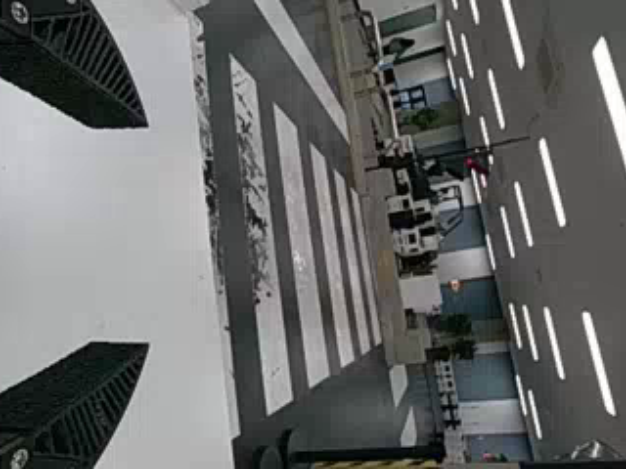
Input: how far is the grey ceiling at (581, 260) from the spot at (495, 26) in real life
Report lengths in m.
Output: About 4.64m apart.
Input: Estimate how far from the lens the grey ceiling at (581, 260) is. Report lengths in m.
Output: Roughly 5.38m from the viewpoint.
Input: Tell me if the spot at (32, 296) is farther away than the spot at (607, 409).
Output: nope
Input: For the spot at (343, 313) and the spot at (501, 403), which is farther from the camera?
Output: The spot at (501, 403), by depth.
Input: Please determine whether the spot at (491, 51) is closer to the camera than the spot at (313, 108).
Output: nope
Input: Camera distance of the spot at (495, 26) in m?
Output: I'd say 7.64m.
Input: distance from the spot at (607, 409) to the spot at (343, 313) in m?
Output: About 3.76m.
